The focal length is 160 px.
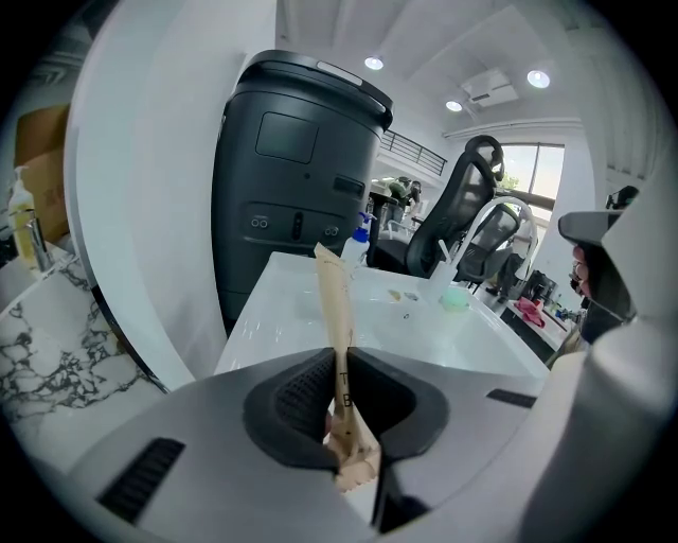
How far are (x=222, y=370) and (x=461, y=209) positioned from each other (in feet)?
2.90

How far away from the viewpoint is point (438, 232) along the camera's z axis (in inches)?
26.51

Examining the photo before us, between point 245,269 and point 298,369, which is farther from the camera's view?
point 245,269

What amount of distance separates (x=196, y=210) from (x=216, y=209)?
11.8 centimetres

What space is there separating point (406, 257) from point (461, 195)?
0.35 meters

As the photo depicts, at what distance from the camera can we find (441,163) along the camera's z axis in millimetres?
5010

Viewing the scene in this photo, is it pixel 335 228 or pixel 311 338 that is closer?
pixel 311 338

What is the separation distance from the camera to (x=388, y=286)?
410 mm

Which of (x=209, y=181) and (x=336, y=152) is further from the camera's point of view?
(x=336, y=152)

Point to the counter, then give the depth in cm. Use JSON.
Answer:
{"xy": [277, 297], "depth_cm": 25.4}

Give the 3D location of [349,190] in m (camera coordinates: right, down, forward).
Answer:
(0.034, -0.267, 0.494)

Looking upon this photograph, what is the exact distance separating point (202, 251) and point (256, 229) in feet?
0.53

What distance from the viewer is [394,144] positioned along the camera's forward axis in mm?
4646

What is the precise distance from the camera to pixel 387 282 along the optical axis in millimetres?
420

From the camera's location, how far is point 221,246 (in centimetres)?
42.2

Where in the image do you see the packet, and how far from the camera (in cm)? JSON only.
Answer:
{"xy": [333, 301], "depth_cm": 11.2}

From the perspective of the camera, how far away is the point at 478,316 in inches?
15.84

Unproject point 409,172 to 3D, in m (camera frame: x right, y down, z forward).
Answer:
(2.664, -3.738, 5.200)

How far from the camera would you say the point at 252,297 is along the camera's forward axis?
0.23 metres
